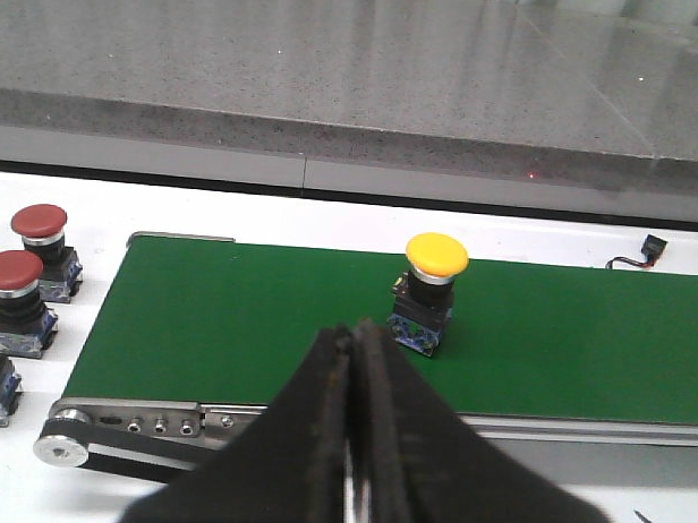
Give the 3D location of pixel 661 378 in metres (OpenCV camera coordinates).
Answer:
(0.209, 0.078, 0.378)

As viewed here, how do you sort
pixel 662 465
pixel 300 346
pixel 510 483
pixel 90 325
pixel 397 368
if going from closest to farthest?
pixel 510 483
pixel 397 368
pixel 300 346
pixel 662 465
pixel 90 325

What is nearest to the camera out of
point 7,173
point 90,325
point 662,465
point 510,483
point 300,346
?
point 510,483

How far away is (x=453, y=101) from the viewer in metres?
0.64

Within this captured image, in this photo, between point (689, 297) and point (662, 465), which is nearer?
point (662, 465)

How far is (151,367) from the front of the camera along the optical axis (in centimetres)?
33.5

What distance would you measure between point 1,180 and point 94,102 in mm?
136

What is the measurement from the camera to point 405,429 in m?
0.08

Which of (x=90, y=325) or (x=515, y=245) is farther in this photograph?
(x=515, y=245)

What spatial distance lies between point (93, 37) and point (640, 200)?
2.194 feet

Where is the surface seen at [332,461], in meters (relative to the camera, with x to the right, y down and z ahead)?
(-0.002, 0.024, 0.069)

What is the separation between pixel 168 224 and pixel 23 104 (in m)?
0.18

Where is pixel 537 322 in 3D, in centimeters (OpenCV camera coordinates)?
(13.7, 4.4, 40.7)

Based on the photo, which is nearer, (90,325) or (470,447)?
(470,447)

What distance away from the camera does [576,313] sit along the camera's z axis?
0.42 m

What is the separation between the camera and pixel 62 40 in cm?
63.4

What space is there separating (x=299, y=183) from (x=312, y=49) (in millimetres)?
217

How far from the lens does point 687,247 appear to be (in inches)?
25.08

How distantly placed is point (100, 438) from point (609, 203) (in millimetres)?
577

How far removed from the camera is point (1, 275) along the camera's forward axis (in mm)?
369

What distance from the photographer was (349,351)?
0.365 feet

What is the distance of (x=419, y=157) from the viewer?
0.59m

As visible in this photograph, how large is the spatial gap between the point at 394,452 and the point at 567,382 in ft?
1.08
